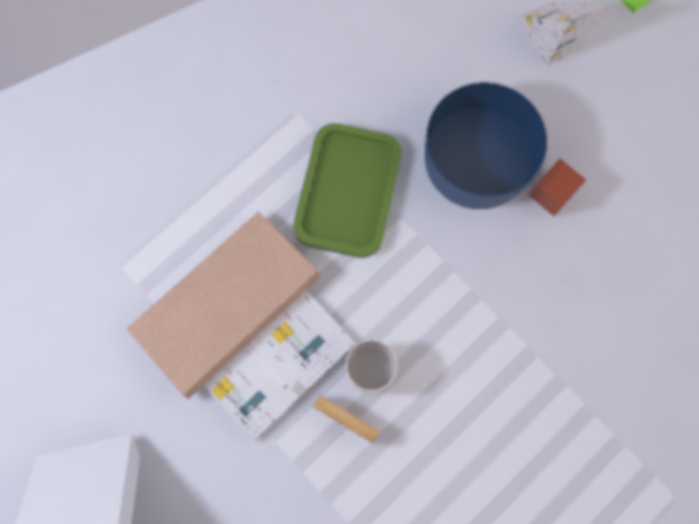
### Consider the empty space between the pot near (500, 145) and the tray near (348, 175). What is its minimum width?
approx. 0.9 in

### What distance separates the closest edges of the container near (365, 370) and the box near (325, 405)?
approx. 0.9 in

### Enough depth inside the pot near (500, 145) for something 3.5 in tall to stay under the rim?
nope

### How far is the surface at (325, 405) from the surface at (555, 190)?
approx. 12.4 in

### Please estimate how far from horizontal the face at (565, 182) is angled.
approx. 0°

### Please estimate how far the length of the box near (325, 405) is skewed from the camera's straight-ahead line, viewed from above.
approx. 60°

